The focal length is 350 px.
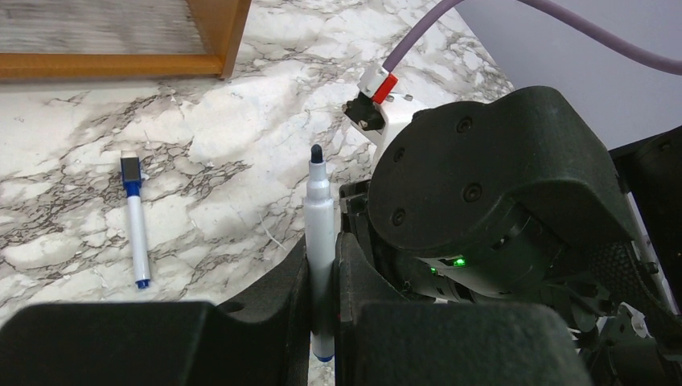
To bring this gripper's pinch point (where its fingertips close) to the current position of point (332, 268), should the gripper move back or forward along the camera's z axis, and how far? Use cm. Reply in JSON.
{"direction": "back", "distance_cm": 4.3}

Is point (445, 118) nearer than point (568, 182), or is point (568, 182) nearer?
point (568, 182)

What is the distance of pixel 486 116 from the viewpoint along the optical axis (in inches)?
4.37

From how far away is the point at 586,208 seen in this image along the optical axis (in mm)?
97

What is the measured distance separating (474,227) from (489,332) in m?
0.072

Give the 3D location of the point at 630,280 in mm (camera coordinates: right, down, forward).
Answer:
(94, 27, 114)

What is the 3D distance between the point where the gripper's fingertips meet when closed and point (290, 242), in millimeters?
179

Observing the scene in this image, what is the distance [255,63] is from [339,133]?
12.4 cm

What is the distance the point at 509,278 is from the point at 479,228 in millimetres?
37

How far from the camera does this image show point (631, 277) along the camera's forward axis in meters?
0.113

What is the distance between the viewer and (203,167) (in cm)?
31.4

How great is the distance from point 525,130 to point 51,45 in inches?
14.91

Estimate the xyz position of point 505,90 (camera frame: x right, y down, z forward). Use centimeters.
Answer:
(29.5, -19.6, 63.5)

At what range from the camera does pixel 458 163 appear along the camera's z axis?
0.112 meters

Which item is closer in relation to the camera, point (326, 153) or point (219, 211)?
point (219, 211)

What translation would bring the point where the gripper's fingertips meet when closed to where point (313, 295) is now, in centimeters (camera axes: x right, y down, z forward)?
(-0.1, 0.6, -6.1)

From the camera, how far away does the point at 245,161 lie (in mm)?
336

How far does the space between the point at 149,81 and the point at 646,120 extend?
72.0 centimetres

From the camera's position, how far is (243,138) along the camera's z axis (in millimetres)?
345

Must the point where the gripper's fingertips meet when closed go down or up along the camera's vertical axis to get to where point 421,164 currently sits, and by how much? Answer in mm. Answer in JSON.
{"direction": "up", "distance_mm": 30}

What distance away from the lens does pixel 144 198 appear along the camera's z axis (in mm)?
281

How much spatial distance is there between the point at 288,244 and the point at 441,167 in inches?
8.90

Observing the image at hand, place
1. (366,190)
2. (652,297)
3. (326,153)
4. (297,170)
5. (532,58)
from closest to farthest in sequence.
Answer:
1. (652,297)
2. (366,190)
3. (297,170)
4. (326,153)
5. (532,58)

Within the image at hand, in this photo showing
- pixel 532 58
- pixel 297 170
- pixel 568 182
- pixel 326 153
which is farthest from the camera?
pixel 532 58

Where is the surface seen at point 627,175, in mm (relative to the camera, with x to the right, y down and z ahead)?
(122, -9, 149)

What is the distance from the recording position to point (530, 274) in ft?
0.407

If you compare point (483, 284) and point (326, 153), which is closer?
point (483, 284)
